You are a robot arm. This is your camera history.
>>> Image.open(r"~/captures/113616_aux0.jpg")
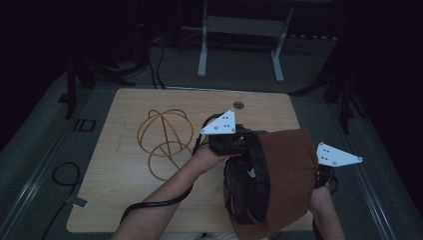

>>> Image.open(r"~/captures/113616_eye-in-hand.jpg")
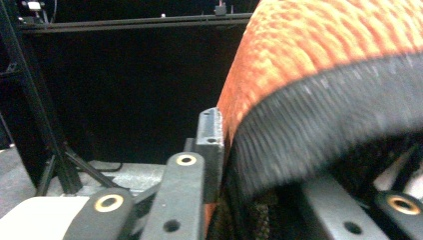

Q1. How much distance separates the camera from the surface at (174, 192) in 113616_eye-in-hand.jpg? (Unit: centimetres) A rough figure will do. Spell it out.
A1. Six centimetres

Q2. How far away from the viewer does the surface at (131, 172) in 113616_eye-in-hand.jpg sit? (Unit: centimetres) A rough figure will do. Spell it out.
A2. One hundred fifty-eight centimetres

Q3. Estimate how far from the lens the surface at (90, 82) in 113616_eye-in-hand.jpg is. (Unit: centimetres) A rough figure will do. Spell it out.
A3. One hundred twenty-eight centimetres

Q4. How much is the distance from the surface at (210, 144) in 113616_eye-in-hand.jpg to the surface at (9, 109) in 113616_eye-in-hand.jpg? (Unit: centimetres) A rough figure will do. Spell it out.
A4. One hundred forty-six centimetres

